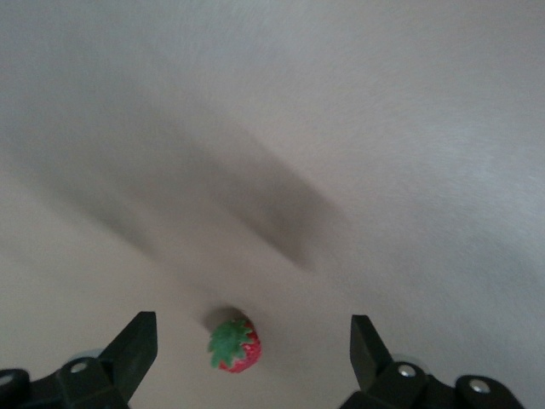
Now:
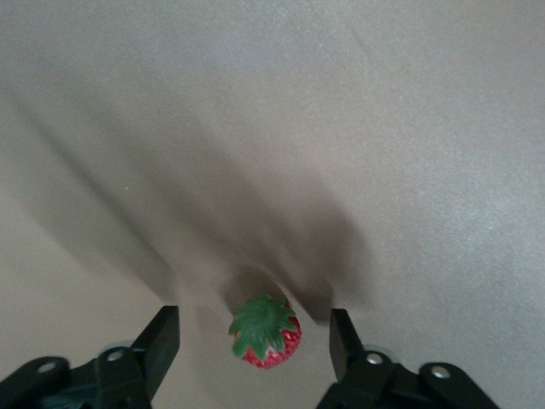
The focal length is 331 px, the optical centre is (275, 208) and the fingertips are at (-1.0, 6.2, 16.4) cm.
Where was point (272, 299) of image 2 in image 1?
[235, 322]
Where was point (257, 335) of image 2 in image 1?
[224, 351]
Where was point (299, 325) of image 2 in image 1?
[257, 336]
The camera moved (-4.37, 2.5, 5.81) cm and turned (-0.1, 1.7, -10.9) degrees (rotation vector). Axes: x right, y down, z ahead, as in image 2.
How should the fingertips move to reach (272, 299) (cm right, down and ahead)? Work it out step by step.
Same point in image 1: (235, 322)
Lens distortion: small
With the camera's turn undone = (235, 322) rotated by (0.1, -1.7, 10.9) degrees = (204, 311)
Shift in x = 204 - 272 = -68 px
Pixels from centre = 204 - 275 = -71 px
Depth = (focal length * move right - pixels from centre * move ahead) / shift = (331 * (-4.37) - (-71) * 5.81) / (-68) = (-1446.47 - (-412.51)) / (-68) = -1033.96 / (-68) = 15.2 cm
Right of the camera = (x - centre x) * depth / focal length = (272 - 275) * 15.2 / 331 = -0.1 cm
Down from the camera = (y - centre y) * depth / focal length = (299 - 208) * 15.2 / 331 = 4.2 cm
From the fingertips = (right, down, depth) - fingertips = (-0.1, 4.2, 15.2) - (-1.0, 6.2, 16.4) = (0.9, -2.0, -1.2) cm
Would the fingertips close on that exact spot? no
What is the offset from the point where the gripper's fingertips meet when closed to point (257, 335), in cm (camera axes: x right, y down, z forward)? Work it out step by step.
Same point in image 1: (224, 351)
Lens distortion: small
With the camera's turn undone = (224, 351) rotated by (0.1, -1.7, 10.9) degrees = (188, 338)
Shift in x = 188 - 257 = -69 px
Pixels from centre = 188 - 275 = -87 px
Depth = (focal length * move right - pixels from centre * move ahead) / shift = (331 * (-4.37) - (-87) * 5.81) / (-69) = (-1446.47 - (-505.47)) / (-69) = -941 / (-69) = 13.6 cm
Right of the camera = (x - centre x) * depth / focal length = (257 - 275) * 13.6 / 331 = -0.7 cm
Down from the camera = (y - centre y) * depth / focal length = (335 - 208) * 13.6 / 331 = 5.2 cm
From the fingertips = (right, down, depth) - fingertips = (-0.7, 5.2, 13.6) - (-1.0, 6.2, 16.4) = (0.3, -1.0, -2.8) cm
Would the fingertips close on that exact spot? maybe
